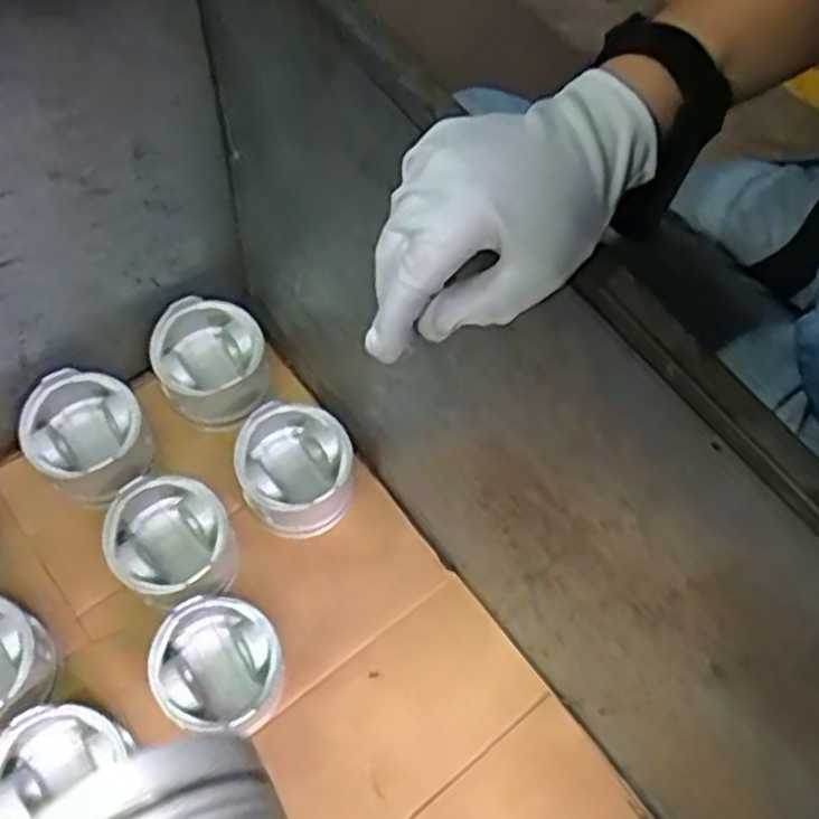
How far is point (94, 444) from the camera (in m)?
0.736
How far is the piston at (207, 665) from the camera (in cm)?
70.4
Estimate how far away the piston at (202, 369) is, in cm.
81.3
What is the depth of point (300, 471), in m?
0.740
